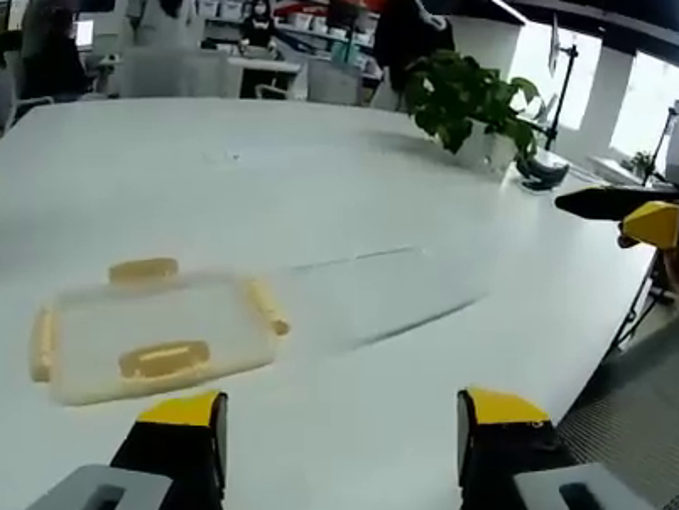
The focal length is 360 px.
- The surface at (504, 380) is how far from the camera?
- Around 27 centimetres.
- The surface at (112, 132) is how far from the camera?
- Around 61 centimetres.
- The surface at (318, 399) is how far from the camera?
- Around 23 centimetres.
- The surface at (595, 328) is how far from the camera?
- Around 36 centimetres.
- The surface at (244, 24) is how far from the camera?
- Around 423 centimetres.
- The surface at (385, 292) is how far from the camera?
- Around 36 centimetres.
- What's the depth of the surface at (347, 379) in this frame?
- 25 centimetres or so.
